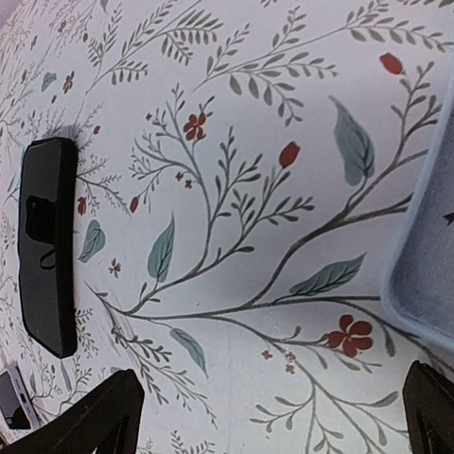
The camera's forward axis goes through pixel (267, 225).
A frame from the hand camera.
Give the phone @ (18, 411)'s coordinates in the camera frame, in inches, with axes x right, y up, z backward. (-10.8, -8.1, -9.4)
